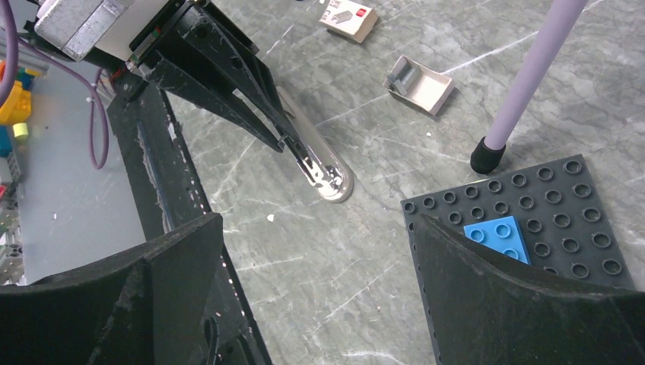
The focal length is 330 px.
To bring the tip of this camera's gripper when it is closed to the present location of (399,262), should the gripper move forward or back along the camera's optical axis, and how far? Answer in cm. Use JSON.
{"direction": "forward", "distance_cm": 12.6}

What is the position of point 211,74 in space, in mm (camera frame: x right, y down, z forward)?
(-93, -84, 260)

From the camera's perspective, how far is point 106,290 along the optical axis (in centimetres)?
7.2

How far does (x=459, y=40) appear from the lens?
278 mm

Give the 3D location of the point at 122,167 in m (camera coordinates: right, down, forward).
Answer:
(-0.326, -0.021, 0.520)

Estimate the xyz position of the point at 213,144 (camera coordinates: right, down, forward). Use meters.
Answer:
(-0.147, -0.047, 0.421)

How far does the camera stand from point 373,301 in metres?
0.28

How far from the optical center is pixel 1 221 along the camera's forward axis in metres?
0.72

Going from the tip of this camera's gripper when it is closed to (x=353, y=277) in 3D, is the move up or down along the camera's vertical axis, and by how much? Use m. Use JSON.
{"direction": "down", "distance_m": 0.067}

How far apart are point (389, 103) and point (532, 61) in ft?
0.45

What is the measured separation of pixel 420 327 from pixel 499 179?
129 mm

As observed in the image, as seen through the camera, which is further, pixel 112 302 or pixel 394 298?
pixel 394 298

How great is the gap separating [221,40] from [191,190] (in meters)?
0.25

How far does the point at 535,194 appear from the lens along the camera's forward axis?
0.740 feet

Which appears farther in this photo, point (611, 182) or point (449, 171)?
point (449, 171)

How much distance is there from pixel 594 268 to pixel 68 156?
0.80 m

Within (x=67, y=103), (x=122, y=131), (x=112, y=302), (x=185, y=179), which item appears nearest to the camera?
(x=112, y=302)

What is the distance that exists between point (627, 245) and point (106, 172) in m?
0.66

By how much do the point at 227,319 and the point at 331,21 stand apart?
1.096 feet

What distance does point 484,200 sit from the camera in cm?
24.1

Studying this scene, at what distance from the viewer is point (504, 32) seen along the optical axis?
0.854ft

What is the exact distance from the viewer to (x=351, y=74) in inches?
12.94

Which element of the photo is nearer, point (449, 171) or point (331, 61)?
point (449, 171)

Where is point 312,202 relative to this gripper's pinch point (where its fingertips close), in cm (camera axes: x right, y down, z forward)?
(-1.0, 0.3, 18.0)

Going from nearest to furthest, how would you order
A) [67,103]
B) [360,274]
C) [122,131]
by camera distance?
[360,274] < [122,131] < [67,103]

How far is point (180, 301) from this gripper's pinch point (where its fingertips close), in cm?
6.3

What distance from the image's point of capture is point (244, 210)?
0.38 meters
